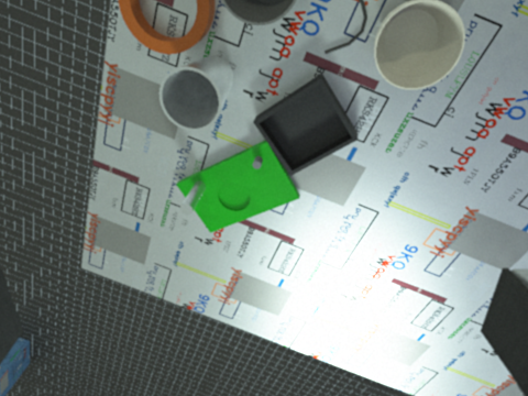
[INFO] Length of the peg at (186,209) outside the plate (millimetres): 62
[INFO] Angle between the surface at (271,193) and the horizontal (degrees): 0
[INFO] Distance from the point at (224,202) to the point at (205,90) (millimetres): 163
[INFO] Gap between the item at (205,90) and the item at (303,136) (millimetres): 44
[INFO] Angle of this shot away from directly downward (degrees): 32
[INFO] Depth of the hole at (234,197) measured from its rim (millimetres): 4
